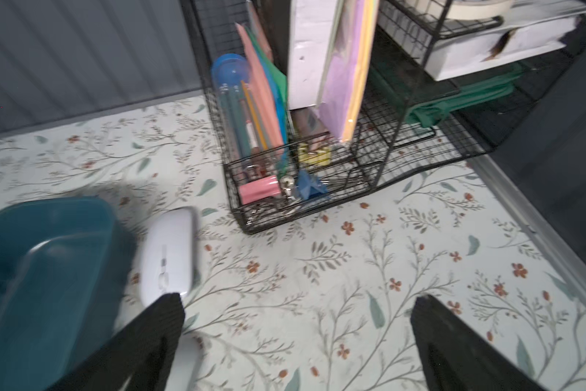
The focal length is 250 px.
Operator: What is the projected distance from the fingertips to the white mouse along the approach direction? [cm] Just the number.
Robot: 15.2
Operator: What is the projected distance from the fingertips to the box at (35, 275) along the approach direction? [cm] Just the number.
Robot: 14.9
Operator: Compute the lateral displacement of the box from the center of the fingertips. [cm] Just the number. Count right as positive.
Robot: -32.8
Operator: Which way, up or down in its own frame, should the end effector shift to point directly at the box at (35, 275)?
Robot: down
